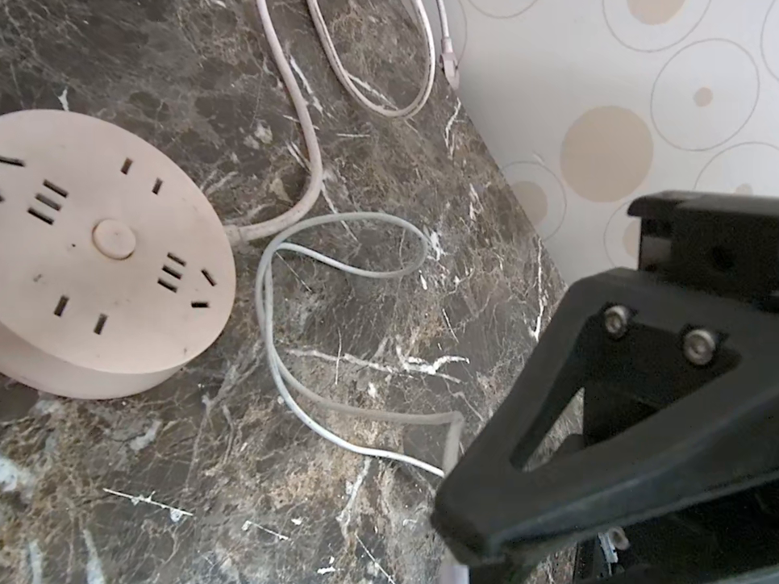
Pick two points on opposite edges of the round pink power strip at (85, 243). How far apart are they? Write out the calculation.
Real size ≈ 10.2 cm
Endpoints: (17, 379), (139, 137)
Apparent size = √((139 − 17)² + (379 − 137)²) = 271 px
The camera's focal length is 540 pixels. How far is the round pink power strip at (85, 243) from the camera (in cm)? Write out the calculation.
Distance from the camera = focal length × real size / apparent size = 540 × 10.2 / 271 = 20.3 cm
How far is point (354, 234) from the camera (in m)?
0.37
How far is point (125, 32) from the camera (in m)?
0.28
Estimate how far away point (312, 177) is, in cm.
33.9
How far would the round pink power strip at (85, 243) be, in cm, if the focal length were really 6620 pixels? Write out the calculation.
Distance from the camera = focal length × real size / apparent size = 6620 × 10.2 / 271 = 249.2 cm
